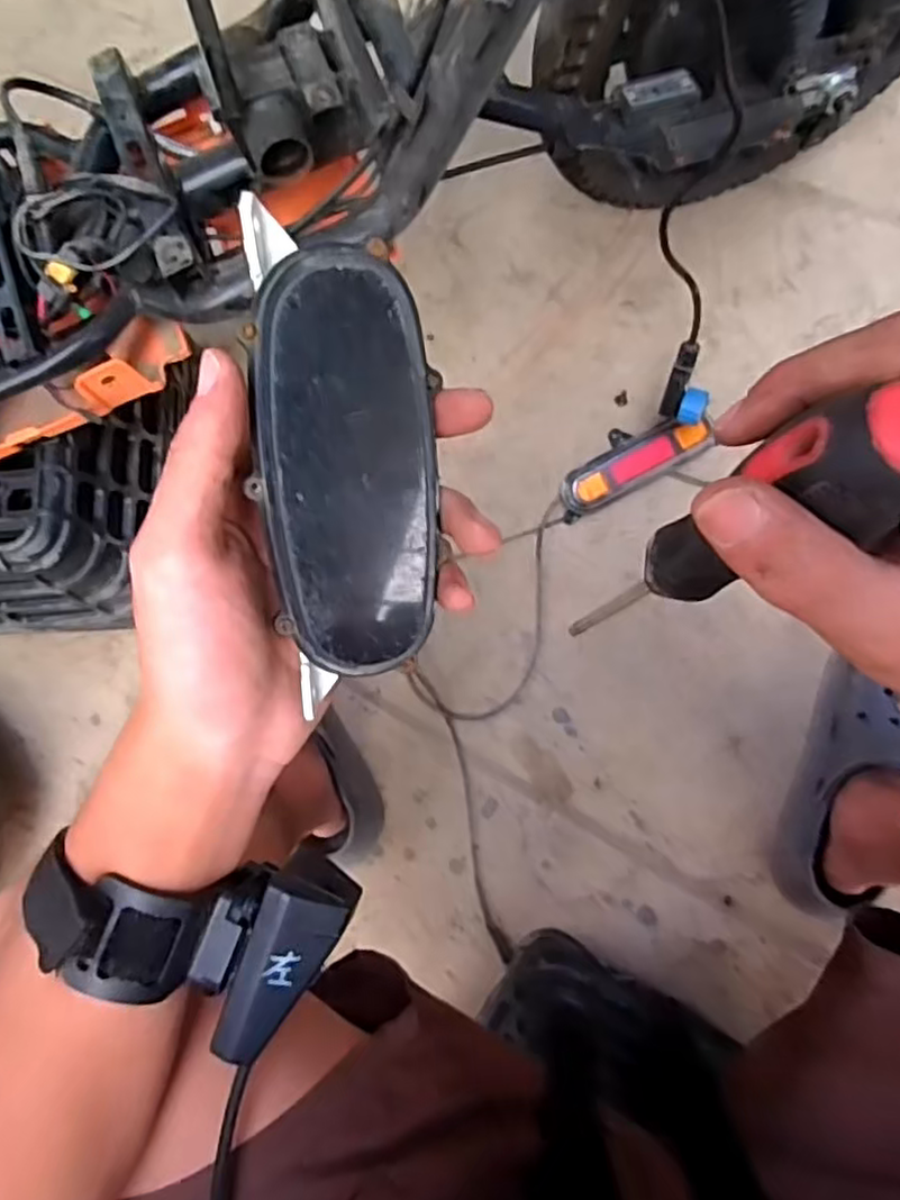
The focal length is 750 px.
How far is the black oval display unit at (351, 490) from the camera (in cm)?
23.6
